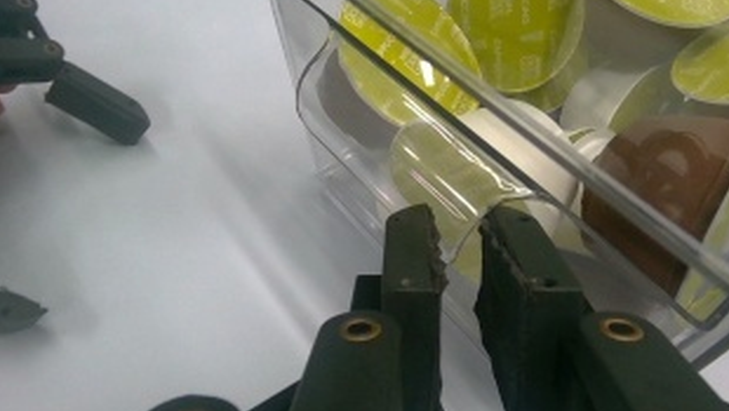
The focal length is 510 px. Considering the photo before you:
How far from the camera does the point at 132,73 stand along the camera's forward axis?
0.30 meters

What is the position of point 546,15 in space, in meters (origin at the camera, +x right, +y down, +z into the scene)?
(0.064, -0.067, 0.176)

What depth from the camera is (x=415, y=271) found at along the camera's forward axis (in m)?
0.08

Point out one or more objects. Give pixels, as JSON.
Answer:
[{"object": "box", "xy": [574, 212]}]

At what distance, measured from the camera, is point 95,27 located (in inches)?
12.77

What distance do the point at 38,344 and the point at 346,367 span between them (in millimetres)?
188

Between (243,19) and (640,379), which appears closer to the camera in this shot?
(640,379)

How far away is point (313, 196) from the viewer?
0.24 m

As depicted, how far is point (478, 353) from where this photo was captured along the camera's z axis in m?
0.19

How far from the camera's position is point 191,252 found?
224mm

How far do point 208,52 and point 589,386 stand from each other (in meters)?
0.29

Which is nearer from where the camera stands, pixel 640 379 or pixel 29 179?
pixel 640 379

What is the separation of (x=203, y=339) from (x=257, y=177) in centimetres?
8.0

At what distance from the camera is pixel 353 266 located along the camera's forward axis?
21.4 cm

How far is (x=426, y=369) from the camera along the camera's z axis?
0.08 meters

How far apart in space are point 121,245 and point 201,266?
0.126 ft

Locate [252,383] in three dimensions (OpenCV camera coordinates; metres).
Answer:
(-0.040, 0.065, 0.189)

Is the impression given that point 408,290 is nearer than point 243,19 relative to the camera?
Yes
